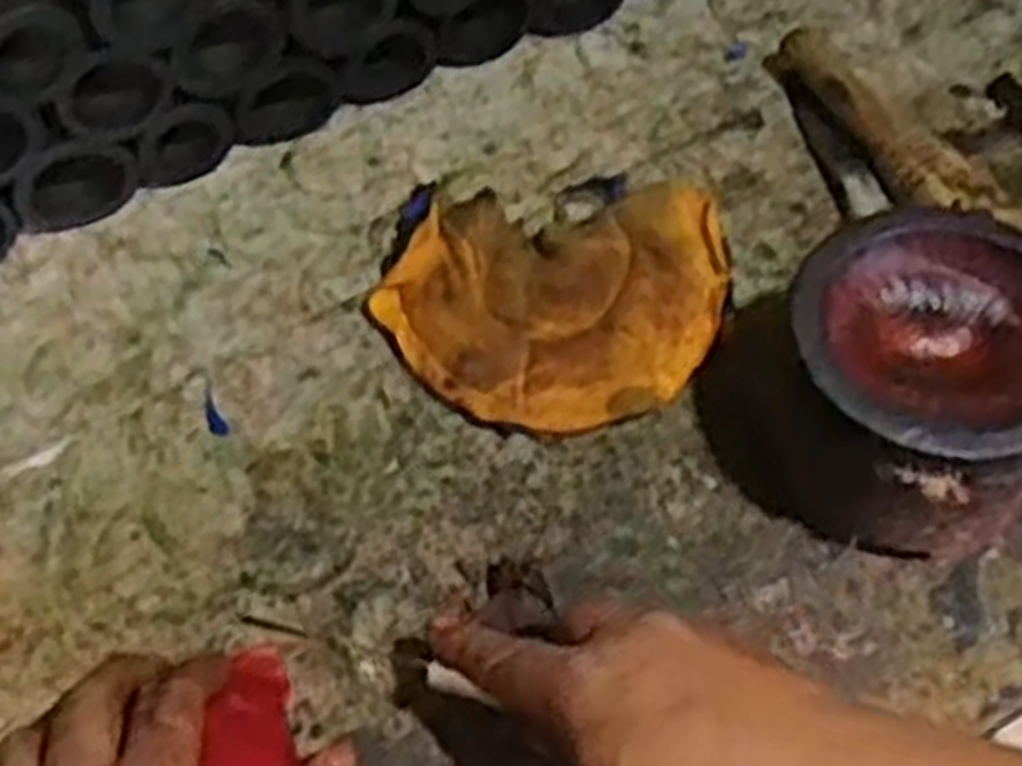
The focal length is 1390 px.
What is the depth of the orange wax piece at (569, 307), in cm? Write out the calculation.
Endpoints: (362, 307), (730, 307)
Real span ~ 16.1 cm
Span in pixels = 730 - 362 = 368 px
Depth = focal length * real span / span in pixels = 1390 * 16.1 / 368 = 60.8 cm
